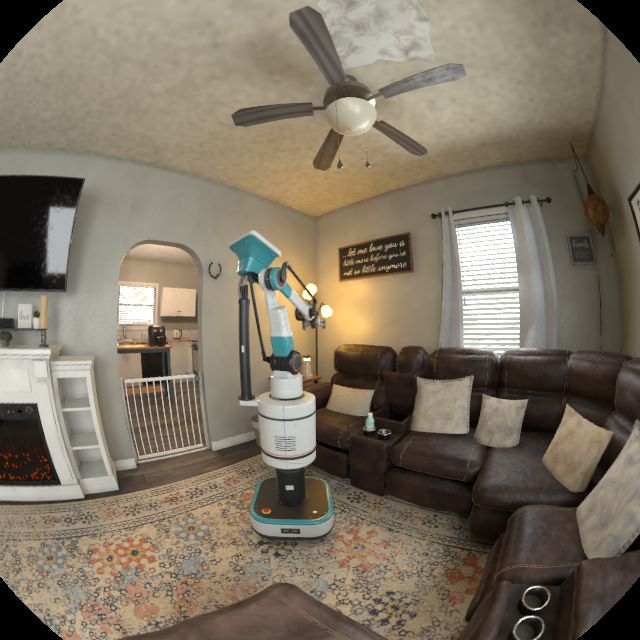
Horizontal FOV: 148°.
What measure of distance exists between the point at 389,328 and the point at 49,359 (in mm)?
2836

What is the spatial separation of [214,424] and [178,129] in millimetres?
2533

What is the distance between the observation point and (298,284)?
289.9 centimetres

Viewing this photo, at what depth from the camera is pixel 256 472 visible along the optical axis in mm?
1698

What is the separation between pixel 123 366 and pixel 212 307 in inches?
133.46

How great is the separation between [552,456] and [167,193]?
10.674ft

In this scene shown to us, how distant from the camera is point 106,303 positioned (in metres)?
1.388

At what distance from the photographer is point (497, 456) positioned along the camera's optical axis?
98.5cm

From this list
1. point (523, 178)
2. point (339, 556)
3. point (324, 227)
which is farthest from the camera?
point (324, 227)

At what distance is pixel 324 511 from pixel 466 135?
2.701m

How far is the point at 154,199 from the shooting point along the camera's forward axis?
1.628 m

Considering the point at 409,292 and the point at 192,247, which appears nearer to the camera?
the point at 192,247

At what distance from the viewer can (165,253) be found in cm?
416.6

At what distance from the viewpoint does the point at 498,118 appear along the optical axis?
39.56 inches

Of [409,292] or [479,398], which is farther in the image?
[409,292]

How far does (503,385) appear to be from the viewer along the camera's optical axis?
1380 millimetres

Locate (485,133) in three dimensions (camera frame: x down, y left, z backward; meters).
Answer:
(-1.433, -1.271, -1.207)

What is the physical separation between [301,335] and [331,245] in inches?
45.36

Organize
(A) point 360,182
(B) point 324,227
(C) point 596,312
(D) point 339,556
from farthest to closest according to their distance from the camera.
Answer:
(B) point 324,227, (A) point 360,182, (C) point 596,312, (D) point 339,556

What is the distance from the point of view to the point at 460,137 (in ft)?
4.398

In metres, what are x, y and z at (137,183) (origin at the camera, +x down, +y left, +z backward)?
(-1.172, 1.567, -1.485)

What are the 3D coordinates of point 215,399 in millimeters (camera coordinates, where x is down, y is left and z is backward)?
(739, 971, -2078)
